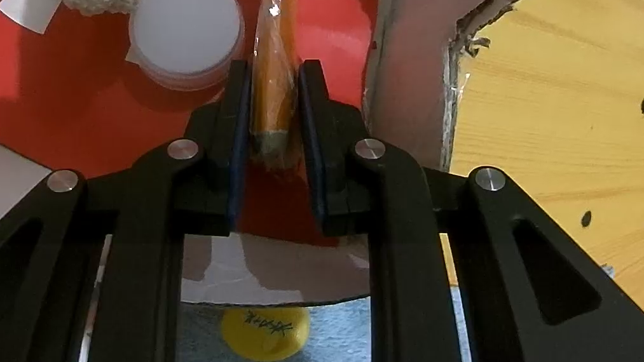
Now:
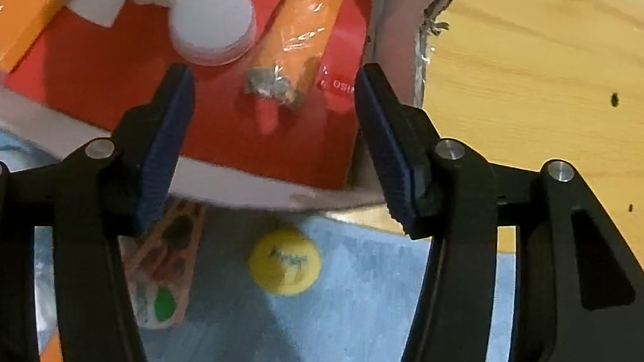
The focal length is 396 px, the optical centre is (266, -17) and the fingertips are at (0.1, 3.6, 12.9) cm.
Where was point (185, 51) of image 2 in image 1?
[153, 70]
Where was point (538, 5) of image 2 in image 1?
out of view
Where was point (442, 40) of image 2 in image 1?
[475, 60]
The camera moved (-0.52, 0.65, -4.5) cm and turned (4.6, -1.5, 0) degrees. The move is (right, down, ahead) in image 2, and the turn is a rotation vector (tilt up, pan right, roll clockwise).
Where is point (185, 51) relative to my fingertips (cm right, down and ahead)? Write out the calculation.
In image 1: (153, 70)
Lens distortion: small
Without the rotation = (153, 70) rotated by (-4.6, 1.5, 0) degrees = (162, 103)
Shift in y = 103 - 51 = 52 px
Pixels from centre = 103 - (-17) = 120 px
Depth = (focal length * move down - pixels from centre * move ahead) / shift = (396 * 0.65 - 120 * (-4.5)) / 52 = (257.4 - (-540)) / 52 = 797.4 / 52 = 15.3 cm
Right of the camera = (x - centre x) * depth / focal length = (185 - 266) * 15.3 / 396 = -3.1 cm
Down from the camera = (y - centre y) * depth / focal length = (51 - (-17)) * 15.3 / 396 = 2.6 cm
From the fingertips = (right, down, depth) - fingertips = (-3.1, 2.6, 15.3) - (0.1, 3.6, 12.9) = (-3.2, -1.0, 2.4) cm
Between the fingers? no
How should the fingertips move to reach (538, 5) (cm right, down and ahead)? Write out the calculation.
In image 1: out of view, so can't triangulate
Depth ~ 19.7 cm
Right of the camera ~ 16.4 cm
Down from the camera ~ 1.3 cm
From the fingertips = (right, down, depth) - fingertips = (16.4, 1.3, 19.7) - (0.1, 3.6, 12.9) = (16.3, -2.3, 6.8) cm
Between the fingers? no
